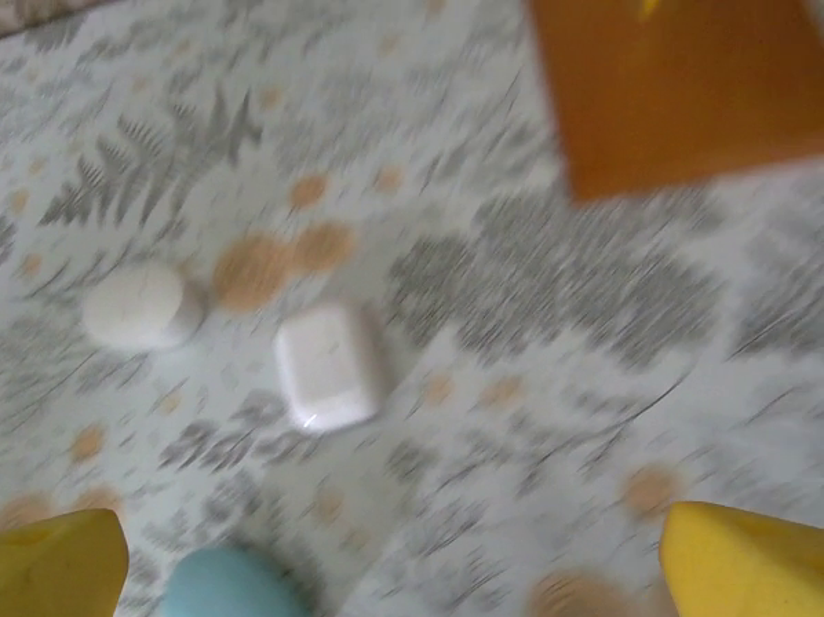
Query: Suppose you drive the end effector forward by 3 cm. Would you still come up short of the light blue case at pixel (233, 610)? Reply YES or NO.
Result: YES
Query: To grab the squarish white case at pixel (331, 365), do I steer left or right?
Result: left
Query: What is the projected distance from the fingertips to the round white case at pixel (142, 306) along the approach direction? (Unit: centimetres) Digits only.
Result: 17.3
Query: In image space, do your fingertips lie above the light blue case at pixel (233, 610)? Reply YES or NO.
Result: YES
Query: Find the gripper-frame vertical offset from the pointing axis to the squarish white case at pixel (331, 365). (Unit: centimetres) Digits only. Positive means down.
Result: 3.9
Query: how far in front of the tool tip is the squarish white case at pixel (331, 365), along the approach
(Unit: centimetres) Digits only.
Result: 13.3
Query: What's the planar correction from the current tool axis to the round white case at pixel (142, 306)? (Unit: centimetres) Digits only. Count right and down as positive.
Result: -11.9, 2.8
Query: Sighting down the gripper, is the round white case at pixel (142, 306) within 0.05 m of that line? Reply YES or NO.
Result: NO
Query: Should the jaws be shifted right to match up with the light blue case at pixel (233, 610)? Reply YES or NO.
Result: NO
